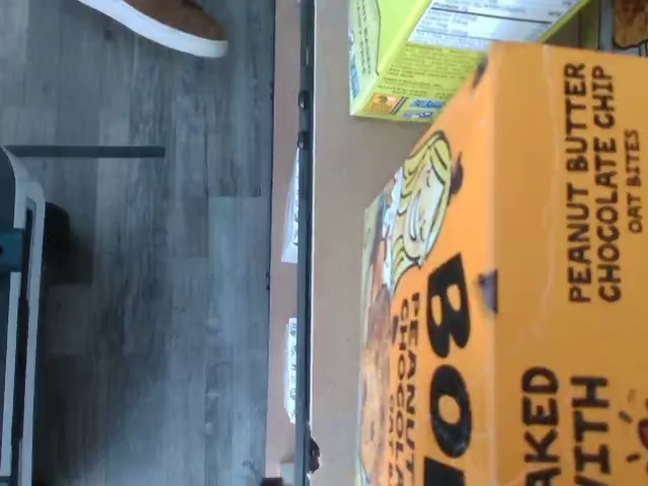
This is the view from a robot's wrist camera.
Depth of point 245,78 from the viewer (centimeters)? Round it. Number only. 106
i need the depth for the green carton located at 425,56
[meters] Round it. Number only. 0.21
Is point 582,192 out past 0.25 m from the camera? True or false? false
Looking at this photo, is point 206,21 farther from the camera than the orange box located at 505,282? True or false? true
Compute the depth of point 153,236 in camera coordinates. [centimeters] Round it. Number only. 99
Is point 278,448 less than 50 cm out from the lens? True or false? false
